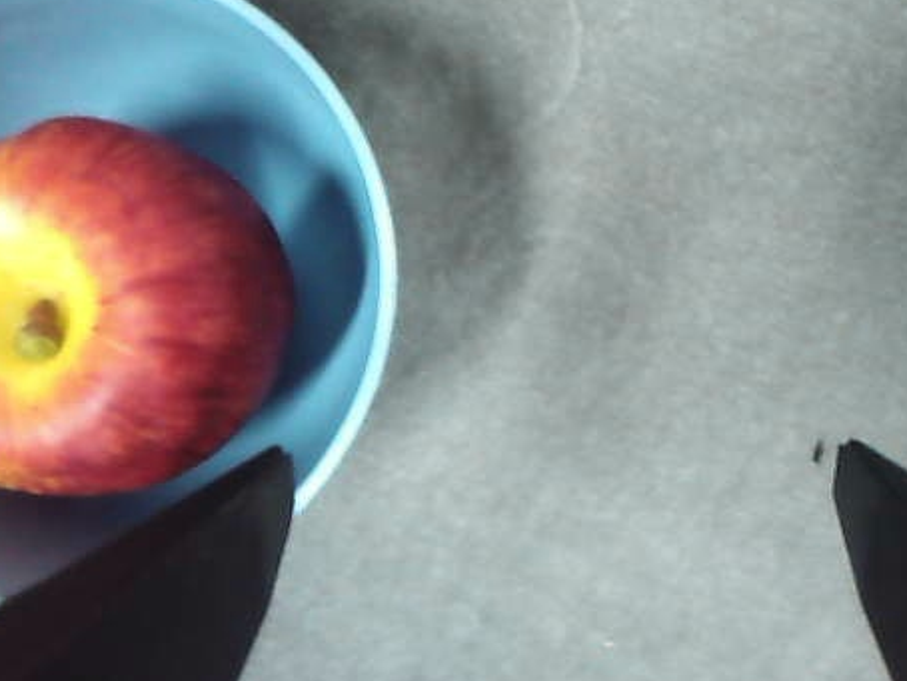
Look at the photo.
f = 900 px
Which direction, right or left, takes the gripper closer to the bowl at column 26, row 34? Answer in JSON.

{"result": "left"}

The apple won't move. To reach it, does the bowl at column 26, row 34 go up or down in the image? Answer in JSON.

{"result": "down"}

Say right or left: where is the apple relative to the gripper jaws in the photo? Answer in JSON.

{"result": "left"}

